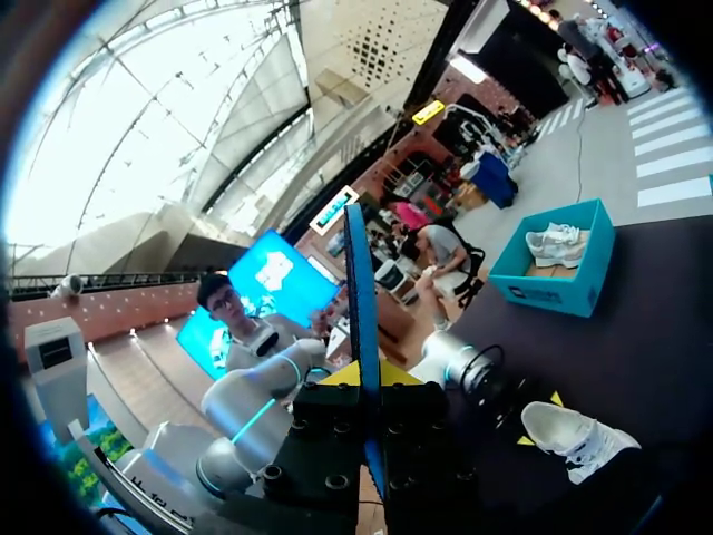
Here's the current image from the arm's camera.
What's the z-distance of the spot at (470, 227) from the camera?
4004 millimetres from the camera.
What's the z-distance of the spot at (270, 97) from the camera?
3697 millimetres from the camera.
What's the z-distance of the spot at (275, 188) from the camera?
5782 millimetres from the camera.
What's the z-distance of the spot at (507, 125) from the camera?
4319 millimetres from the camera.
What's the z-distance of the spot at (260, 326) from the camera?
1018 millimetres from the camera.
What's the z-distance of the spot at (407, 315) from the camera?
3319 millimetres from the camera.
